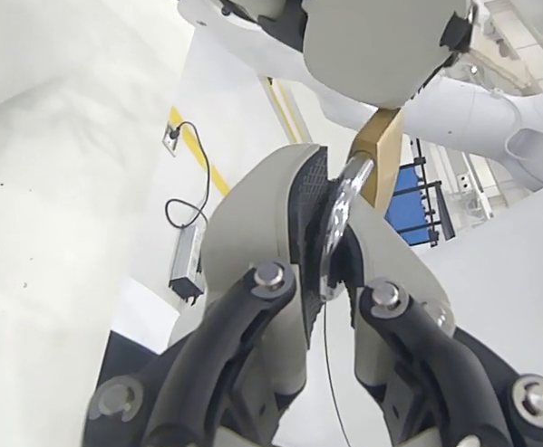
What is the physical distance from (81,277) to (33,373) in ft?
0.24

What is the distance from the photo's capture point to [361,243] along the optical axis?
104 millimetres

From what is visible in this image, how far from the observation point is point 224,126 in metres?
2.62

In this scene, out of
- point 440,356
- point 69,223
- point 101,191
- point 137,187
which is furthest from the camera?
point 137,187

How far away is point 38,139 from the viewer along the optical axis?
1.047 ft

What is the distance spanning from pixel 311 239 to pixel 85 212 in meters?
0.29

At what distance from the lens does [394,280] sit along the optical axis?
3.74 inches

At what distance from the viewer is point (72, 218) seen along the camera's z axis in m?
0.34

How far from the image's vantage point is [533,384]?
0.07 metres

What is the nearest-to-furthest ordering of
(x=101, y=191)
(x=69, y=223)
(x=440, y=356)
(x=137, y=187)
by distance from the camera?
(x=440, y=356) < (x=69, y=223) < (x=101, y=191) < (x=137, y=187)

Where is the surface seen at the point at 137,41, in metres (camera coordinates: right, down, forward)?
(-0.144, -0.196, 0.471)

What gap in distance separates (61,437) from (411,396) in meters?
0.29

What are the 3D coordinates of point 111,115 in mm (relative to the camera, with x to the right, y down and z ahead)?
(-144, -98, 407)

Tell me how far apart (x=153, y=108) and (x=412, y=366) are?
1.501 ft

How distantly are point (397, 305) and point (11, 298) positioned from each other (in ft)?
0.88

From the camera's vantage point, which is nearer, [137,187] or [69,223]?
[69,223]

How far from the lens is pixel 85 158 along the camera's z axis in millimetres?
364

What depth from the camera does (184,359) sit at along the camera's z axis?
0.266 feet

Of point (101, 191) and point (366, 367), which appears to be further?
point (101, 191)

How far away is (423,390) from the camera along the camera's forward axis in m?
0.08

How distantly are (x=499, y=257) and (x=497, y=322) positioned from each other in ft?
0.22

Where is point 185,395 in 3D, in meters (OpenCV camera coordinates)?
(-0.014, 0.028, 0.075)
